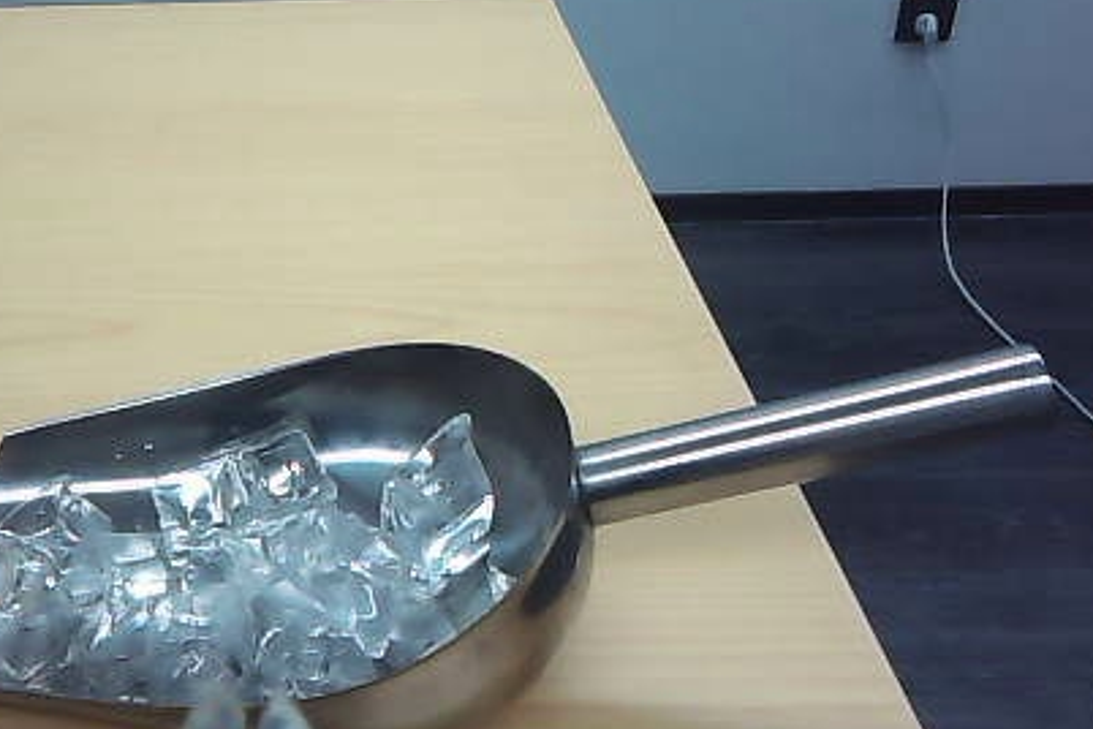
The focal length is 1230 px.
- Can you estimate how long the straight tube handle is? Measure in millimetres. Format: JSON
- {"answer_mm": 101}
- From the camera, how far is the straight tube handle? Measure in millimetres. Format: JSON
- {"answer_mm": 272}
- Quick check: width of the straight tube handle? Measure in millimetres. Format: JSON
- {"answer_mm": 17}
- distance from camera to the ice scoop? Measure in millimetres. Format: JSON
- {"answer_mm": 302}
